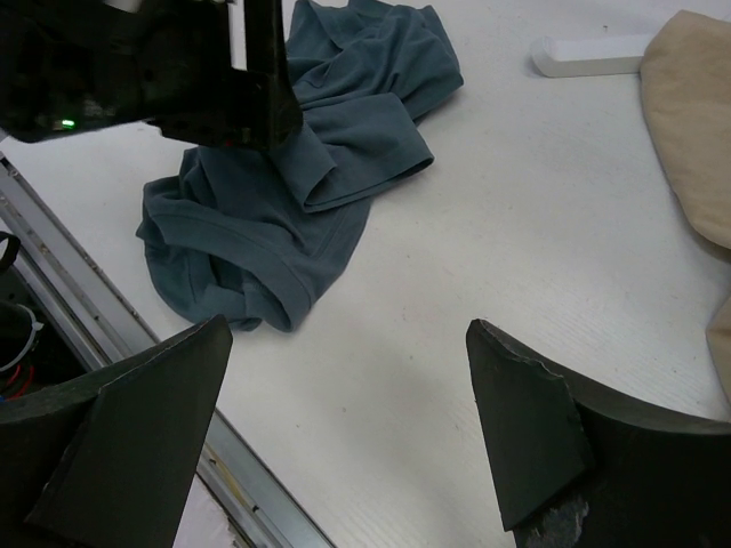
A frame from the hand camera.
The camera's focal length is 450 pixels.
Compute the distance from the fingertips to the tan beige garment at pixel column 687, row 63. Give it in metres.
0.435 meters.
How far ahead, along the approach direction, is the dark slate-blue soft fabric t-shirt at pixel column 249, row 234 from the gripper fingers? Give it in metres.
Still 0.180 meters.
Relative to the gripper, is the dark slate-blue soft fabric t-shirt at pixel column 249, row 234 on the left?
Yes.
